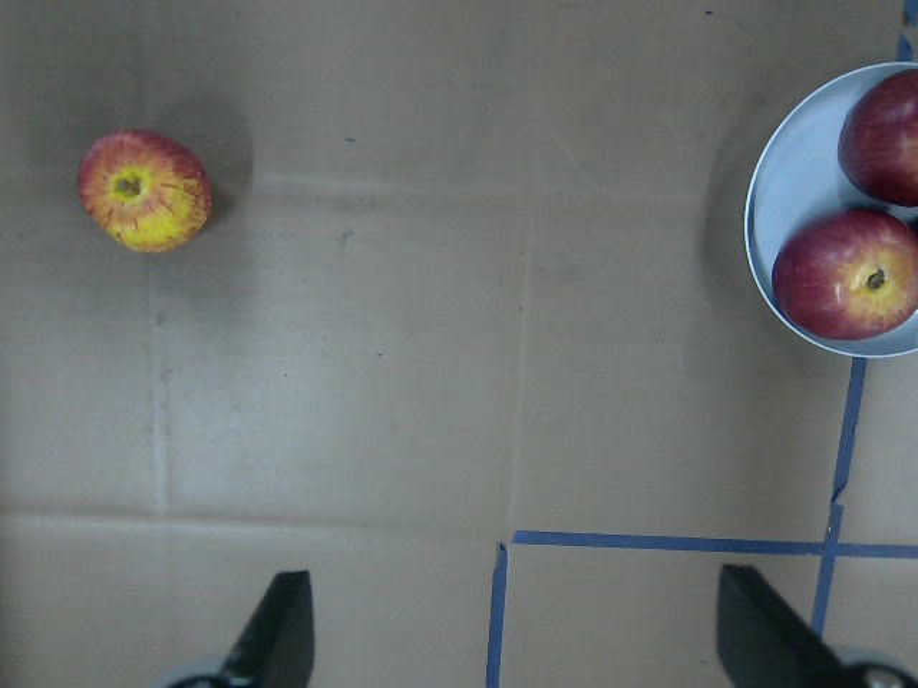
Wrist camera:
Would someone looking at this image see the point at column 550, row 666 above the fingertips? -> no
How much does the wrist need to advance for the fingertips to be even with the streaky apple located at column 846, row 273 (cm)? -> 22.7
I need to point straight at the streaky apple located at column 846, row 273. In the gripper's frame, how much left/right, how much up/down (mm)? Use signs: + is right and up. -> 204, 76
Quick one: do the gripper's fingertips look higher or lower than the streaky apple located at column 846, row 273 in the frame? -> lower
